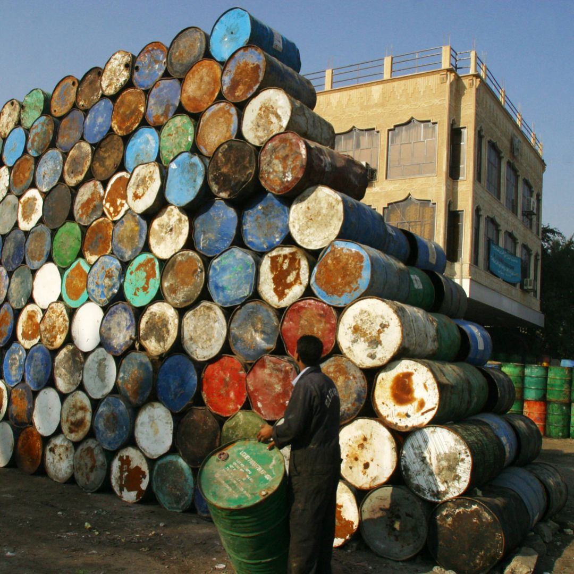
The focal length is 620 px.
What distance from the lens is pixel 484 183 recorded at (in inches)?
854

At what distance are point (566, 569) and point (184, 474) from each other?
3.36m

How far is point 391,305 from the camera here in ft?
16.5

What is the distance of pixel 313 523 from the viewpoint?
3902 mm

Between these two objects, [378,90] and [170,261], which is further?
[378,90]

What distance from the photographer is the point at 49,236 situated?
7.81 metres

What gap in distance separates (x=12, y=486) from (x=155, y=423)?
1946 millimetres

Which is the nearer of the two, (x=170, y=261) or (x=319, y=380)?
(x=319, y=380)

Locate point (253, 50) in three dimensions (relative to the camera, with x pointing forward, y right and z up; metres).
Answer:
(6.10, -0.32, 2.31)

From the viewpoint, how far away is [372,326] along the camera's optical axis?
16.5 feet

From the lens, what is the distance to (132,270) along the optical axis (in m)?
6.69

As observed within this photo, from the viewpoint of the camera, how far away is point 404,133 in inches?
847

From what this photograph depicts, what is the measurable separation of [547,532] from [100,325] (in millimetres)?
4926

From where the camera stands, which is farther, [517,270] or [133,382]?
[517,270]

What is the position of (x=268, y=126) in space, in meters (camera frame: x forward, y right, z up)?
(5.86, -0.18, 1.50)

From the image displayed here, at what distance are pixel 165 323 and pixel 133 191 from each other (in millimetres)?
1540

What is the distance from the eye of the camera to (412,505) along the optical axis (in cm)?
475

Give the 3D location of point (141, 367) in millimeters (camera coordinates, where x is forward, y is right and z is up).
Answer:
(6367, -1487, -821)

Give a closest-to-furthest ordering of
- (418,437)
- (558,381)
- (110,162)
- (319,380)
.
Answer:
(319,380), (418,437), (110,162), (558,381)

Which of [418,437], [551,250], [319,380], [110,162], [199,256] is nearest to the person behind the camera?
[319,380]

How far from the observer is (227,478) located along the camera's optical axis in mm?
4195

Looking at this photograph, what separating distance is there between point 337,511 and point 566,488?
3.09 meters

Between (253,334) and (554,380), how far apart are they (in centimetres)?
1052
